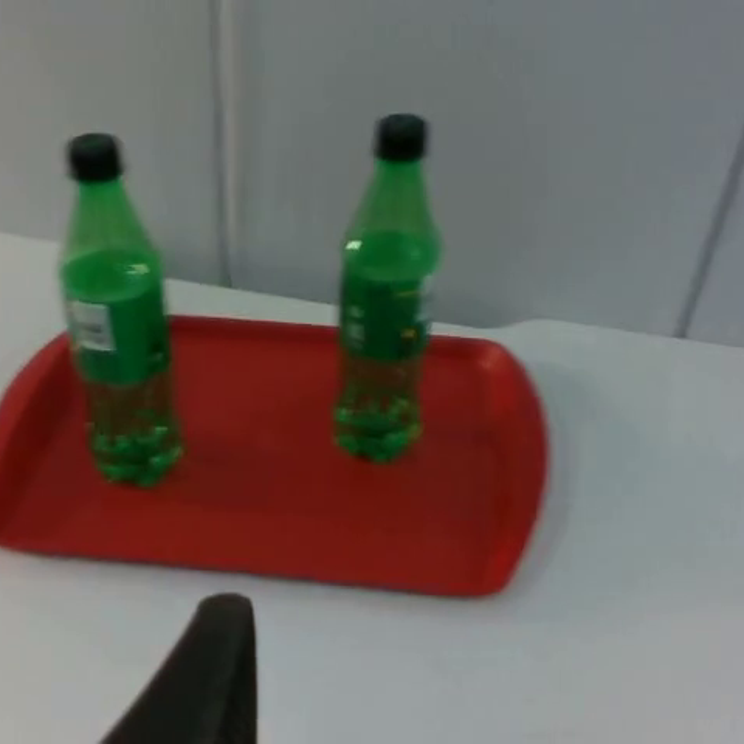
breadth of the bottle at (110,262) ... 5.6 centimeters
the red tray at (262,496)/the bottle at (110,262) farther from lens ... The red tray
